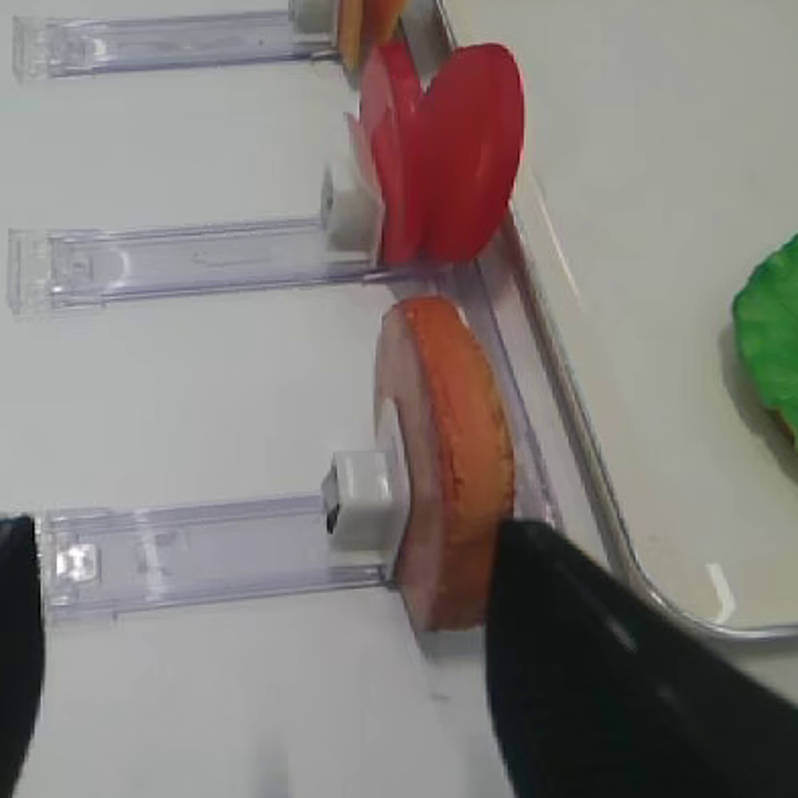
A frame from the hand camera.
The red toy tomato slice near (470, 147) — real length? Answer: Roughly 77 mm
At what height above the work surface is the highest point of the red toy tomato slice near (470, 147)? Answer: Roughly 86 mm
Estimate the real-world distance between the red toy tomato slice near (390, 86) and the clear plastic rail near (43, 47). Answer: Roughly 203 mm
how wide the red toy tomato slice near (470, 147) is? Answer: Roughly 35 mm
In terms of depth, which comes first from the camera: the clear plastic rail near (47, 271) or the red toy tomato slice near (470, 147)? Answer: The red toy tomato slice
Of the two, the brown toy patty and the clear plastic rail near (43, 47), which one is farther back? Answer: The clear plastic rail
